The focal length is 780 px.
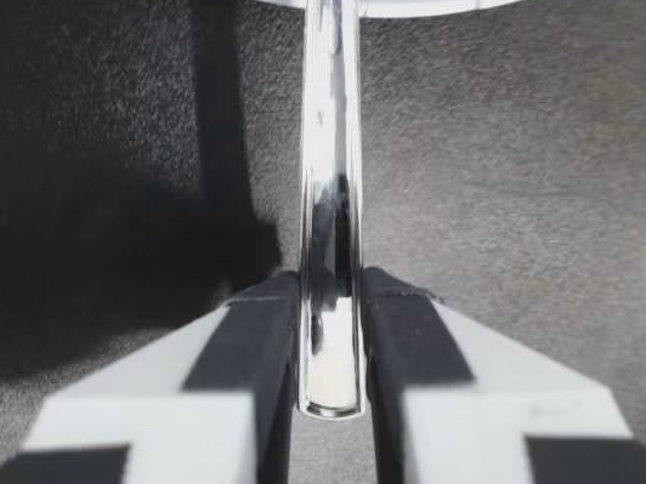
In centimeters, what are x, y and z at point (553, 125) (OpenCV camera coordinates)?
(6.0, -3.1, 20.3)

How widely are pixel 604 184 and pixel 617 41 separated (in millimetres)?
38

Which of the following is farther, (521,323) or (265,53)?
(521,323)

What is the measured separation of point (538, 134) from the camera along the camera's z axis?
20.2 centimetres

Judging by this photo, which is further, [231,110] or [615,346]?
[615,346]

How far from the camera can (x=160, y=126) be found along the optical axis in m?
0.170

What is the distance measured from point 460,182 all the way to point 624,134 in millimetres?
52

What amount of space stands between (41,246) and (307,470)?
86 mm

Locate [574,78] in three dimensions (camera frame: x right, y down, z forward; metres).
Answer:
(0.066, -0.043, 0.203)

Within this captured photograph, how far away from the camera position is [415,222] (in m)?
0.195

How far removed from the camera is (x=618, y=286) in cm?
22.0

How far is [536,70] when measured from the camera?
0.651 feet

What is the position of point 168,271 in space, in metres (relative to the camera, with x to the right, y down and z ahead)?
(-0.035, 0.007, 0.176)

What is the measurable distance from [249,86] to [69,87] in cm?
3.8

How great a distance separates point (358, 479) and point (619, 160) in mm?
112

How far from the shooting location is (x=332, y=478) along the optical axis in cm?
20.0

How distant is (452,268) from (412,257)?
0.012m

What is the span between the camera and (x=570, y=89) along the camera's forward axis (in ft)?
0.665

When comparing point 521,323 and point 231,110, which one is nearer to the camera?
point 231,110

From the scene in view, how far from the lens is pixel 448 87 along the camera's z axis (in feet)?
0.627

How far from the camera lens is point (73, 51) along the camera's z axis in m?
0.162
